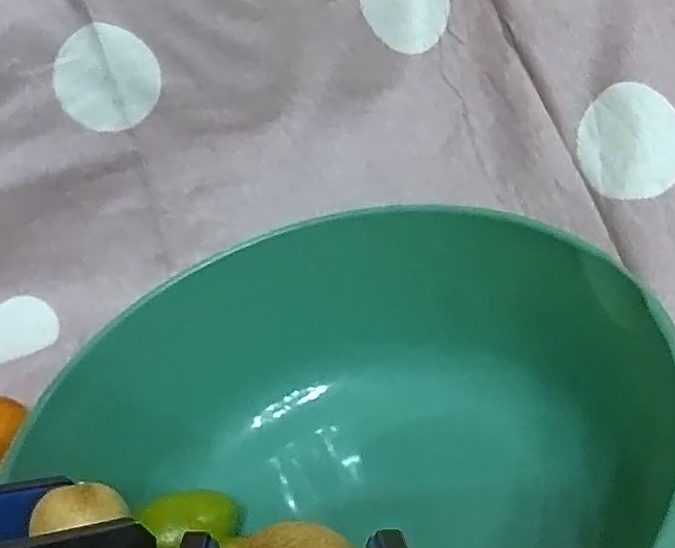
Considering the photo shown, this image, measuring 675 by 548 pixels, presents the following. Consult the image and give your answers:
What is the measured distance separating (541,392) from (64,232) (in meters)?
0.302

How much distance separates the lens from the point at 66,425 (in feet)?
0.674

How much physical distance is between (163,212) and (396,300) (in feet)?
0.645

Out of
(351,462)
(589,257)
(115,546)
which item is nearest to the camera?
(115,546)

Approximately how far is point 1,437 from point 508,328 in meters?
0.247

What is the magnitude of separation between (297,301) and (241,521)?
88mm

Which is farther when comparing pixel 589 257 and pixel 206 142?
pixel 206 142

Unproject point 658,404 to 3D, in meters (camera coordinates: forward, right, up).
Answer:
(0.154, 0.086, -0.031)

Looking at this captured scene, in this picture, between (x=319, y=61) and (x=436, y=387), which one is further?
(x=319, y=61)

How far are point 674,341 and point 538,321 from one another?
75 millimetres

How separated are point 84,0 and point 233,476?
290 mm

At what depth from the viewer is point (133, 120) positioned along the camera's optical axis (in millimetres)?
372

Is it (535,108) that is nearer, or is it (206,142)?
(535,108)

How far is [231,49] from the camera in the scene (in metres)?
0.376

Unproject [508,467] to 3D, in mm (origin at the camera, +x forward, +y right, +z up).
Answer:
(217, 62, -67)

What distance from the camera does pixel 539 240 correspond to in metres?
0.206

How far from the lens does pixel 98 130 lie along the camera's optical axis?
370 mm

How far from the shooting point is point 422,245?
23.9 cm

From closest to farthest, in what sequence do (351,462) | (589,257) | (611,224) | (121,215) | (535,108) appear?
(589,257) → (351,462) → (611,224) → (535,108) → (121,215)

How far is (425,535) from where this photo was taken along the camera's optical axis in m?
0.207

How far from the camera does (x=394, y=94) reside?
40.0cm

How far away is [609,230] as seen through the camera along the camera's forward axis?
31.4cm

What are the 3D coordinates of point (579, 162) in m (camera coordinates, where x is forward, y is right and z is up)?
(0.337, 0.133, 0.065)
